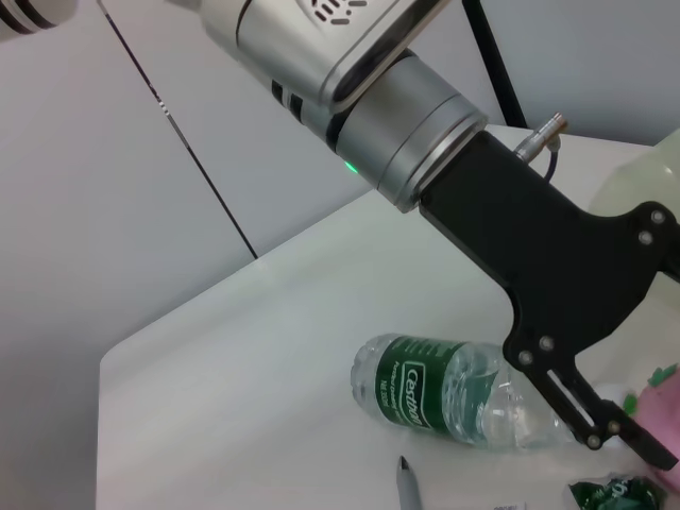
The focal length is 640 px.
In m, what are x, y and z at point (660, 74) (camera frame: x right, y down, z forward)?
(0.293, -0.170, 0.608)

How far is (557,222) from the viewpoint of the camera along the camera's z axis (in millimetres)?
244

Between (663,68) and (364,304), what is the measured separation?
1.153 feet

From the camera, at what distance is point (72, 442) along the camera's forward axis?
0.834 m

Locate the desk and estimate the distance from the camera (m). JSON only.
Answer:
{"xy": [245, 362], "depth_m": 0.617}

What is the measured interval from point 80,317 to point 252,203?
0.251 meters

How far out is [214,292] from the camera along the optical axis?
2.641 feet

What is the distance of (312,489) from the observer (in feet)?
1.407

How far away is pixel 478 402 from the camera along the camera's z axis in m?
0.363

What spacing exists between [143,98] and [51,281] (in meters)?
0.241

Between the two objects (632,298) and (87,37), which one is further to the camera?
(87,37)

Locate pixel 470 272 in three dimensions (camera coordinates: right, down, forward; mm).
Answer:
(109, 14, 571)

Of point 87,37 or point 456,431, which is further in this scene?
point 87,37

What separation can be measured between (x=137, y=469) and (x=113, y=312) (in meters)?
0.303

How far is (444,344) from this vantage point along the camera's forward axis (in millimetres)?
399

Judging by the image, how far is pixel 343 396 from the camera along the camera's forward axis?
1.639ft

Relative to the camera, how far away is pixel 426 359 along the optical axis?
0.393 m

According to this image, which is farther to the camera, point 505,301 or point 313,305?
point 313,305
